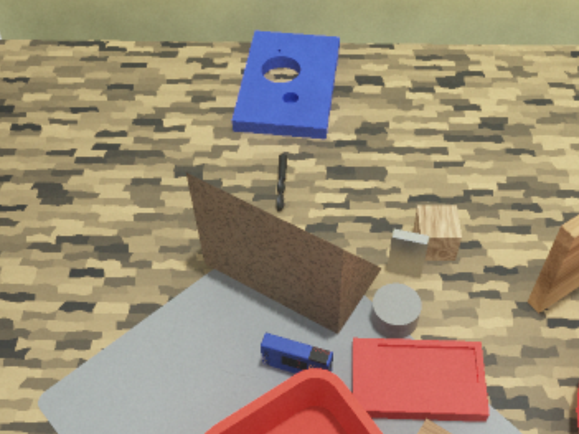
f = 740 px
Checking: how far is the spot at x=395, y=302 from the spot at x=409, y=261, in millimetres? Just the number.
50
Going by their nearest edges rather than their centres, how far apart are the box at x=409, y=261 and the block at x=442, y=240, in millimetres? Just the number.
10
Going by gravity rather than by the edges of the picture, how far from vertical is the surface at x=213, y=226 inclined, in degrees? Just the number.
0
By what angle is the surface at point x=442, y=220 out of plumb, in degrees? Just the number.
90
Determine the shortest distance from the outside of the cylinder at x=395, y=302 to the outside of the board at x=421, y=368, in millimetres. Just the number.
8
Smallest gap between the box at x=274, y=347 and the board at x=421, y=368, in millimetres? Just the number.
18
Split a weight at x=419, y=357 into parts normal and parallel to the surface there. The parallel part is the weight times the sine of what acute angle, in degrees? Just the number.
1
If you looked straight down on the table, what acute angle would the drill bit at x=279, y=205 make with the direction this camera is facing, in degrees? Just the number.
4
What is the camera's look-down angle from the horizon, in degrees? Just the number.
52
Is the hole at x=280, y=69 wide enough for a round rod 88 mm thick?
No.
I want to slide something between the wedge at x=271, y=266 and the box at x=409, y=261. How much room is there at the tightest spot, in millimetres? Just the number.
5
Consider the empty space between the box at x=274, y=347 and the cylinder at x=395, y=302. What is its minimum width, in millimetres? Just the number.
58
